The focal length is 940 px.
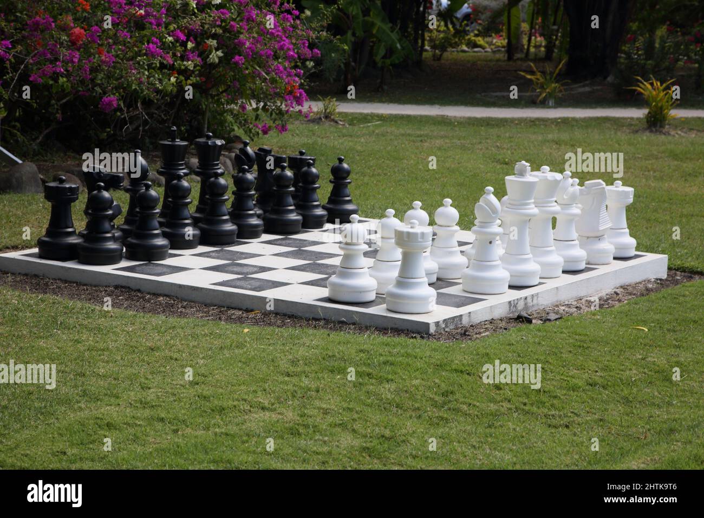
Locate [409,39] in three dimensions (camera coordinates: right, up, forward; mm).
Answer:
(1452, 5569, 23984)

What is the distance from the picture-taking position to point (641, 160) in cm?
1230

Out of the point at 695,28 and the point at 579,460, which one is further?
the point at 695,28

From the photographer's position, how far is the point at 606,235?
6688mm

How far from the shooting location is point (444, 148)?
42.9 ft

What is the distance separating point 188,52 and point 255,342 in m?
6.36

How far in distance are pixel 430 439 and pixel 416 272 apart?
62.4 inches

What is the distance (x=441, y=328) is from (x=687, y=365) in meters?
1.26

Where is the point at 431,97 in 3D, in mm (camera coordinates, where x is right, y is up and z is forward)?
(1685, 3411, 19906)

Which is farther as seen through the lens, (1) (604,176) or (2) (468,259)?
(1) (604,176)

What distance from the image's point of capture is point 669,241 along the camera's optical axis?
7.78 meters

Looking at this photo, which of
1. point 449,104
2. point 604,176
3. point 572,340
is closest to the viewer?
point 572,340

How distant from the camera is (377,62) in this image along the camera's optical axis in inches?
750

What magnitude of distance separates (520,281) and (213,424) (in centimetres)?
258

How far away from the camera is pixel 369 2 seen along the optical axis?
18.4m

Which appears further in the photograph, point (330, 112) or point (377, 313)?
point (330, 112)

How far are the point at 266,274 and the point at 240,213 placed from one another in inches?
45.5

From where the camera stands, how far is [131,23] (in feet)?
32.9

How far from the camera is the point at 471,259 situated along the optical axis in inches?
226

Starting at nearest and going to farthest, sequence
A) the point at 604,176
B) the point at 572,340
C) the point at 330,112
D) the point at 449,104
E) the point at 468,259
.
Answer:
the point at 572,340
the point at 468,259
the point at 604,176
the point at 330,112
the point at 449,104

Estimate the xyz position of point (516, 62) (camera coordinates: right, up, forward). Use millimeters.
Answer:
(4886, 5832, 27953)

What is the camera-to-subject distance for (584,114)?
1691cm

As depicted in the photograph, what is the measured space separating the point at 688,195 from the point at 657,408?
21.4 feet
